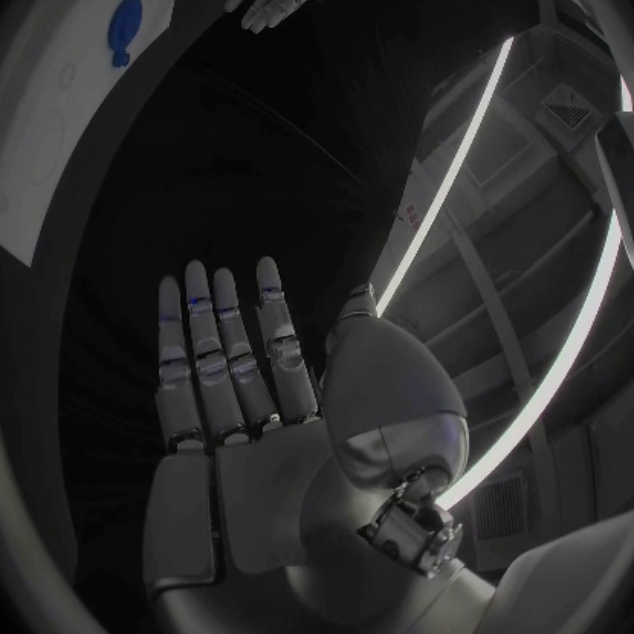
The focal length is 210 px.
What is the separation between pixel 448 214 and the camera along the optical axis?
1.943 m

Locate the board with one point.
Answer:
(67,106)

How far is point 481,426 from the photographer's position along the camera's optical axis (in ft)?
5.047

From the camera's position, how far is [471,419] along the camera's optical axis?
63.77 inches

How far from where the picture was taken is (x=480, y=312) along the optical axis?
168.9 cm

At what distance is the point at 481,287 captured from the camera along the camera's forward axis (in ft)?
5.588

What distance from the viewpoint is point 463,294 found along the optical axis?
182.7 centimetres

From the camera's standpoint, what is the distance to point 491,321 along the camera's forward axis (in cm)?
161.3

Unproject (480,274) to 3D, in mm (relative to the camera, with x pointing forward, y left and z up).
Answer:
(1727, -1713, 338)

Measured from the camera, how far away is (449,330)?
192.8cm
